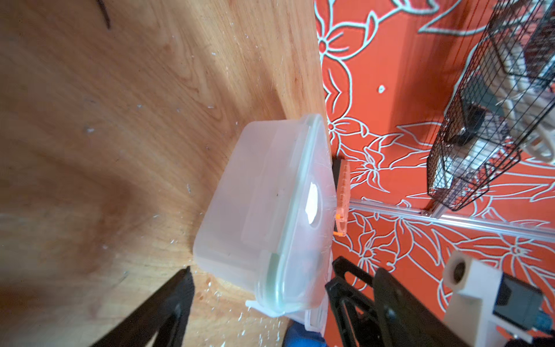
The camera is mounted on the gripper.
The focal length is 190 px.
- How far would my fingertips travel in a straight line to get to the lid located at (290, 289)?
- 28 millimetres
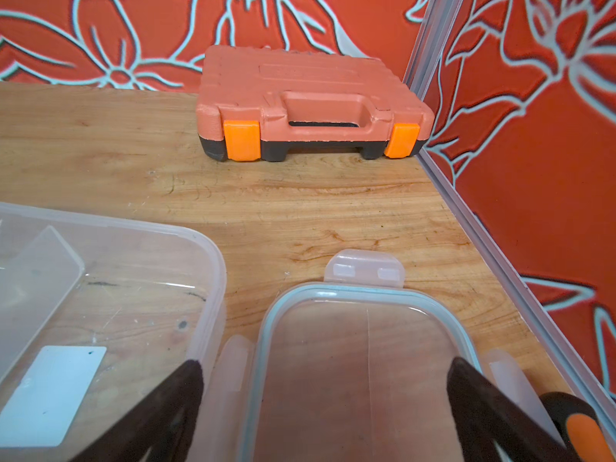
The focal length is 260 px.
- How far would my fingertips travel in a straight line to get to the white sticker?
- 158 millimetres
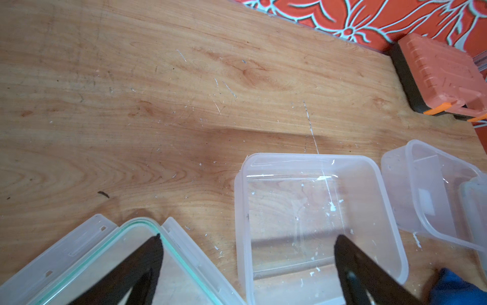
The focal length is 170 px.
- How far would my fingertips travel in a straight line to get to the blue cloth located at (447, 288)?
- 381 millimetres
